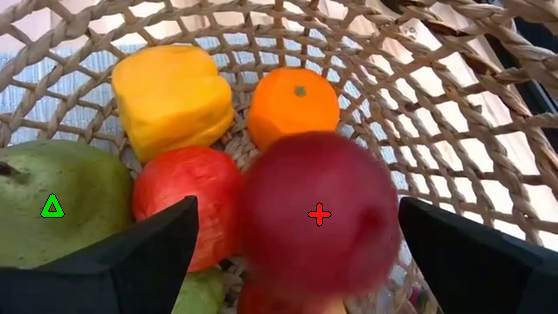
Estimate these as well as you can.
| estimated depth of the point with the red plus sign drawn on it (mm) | 108 |
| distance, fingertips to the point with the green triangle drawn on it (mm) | 113 |
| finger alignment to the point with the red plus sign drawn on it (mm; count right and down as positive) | (+6, +2) |
